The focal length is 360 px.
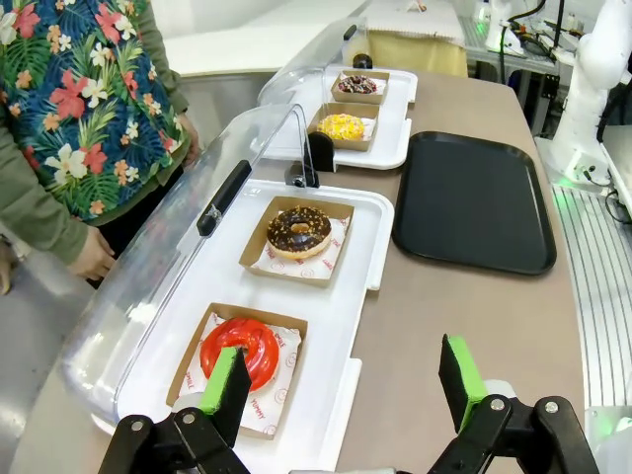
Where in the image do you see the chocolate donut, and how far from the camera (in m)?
(298,227), 0.519 m

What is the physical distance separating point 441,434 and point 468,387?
0.981 feet

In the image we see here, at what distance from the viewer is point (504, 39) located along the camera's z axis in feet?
4.353

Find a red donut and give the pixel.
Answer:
(259, 341)

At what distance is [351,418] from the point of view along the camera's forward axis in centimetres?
35.8

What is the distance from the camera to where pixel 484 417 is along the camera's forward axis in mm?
81

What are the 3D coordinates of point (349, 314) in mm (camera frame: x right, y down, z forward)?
(42, 91, 443)

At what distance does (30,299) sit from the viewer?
5.183 feet

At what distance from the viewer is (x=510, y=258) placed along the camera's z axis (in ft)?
1.578

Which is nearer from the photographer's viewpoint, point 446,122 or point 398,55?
point 446,122

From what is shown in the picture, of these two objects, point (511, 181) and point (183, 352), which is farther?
point (511, 181)

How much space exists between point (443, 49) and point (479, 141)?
1008 millimetres

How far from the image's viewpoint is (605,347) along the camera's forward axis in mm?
490

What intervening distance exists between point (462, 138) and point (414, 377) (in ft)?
1.686

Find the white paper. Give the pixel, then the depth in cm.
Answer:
[335,236], 52.9 cm

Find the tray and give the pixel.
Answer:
(474, 197)

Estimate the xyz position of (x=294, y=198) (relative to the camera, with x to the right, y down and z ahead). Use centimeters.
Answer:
(-3.3, -6.8, 55.8)

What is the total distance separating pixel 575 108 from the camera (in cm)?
68.4

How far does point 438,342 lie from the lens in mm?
409

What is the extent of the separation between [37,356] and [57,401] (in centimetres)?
148.4

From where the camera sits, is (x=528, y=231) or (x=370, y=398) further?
(x=528, y=231)
